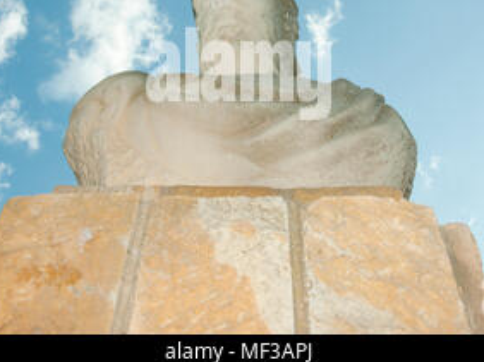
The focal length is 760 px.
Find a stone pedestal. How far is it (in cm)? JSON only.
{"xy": [217, 265], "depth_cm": 145.3}
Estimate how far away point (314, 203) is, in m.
1.543
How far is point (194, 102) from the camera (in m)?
1.886
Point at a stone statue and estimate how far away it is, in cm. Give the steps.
Location: (235, 126)
Endpoints: (81, 102), (400, 119)
Apparent span = sqrt((400 - 81)**2 + (119 - 102)**2) = 319 px
Actual span ~ 80.1 cm
Distance from the camera = focal length * actual span / apparent span = 760 * 80.1 / 319 = 190.8 cm
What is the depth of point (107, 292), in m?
1.431
